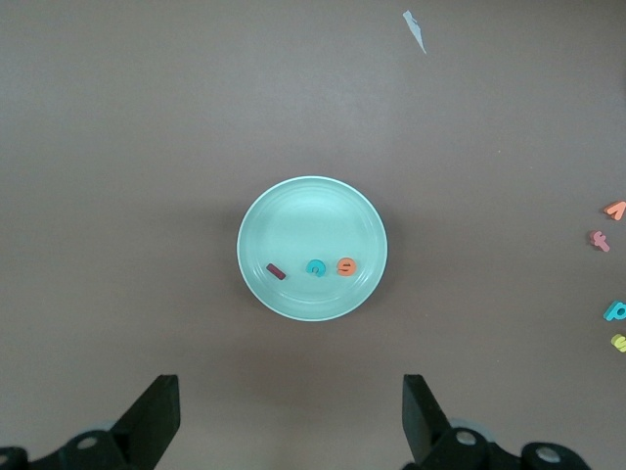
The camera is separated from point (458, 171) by 19.7 inches.
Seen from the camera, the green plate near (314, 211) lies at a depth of 20.0 inches.
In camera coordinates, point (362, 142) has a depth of 19.4 inches.
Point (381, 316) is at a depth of 21.6 inches.
